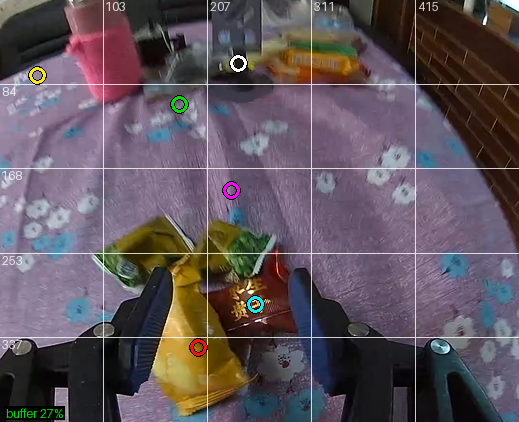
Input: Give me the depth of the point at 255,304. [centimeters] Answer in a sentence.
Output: The distance between the lens and the point at 255,304 is 14.7 cm.
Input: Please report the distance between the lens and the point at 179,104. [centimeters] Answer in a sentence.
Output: The distance between the lens and the point at 179,104 is 32.4 cm.
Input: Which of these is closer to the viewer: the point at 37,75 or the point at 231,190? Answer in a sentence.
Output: Of the two, the point at 37,75 and the point at 231,190, the one nearest the camera is the point at 231,190.
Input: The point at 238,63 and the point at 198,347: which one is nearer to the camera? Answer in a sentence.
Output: In the depth comparison of the point at 238,63 and the point at 198,347, the closer one is the point at 198,347.
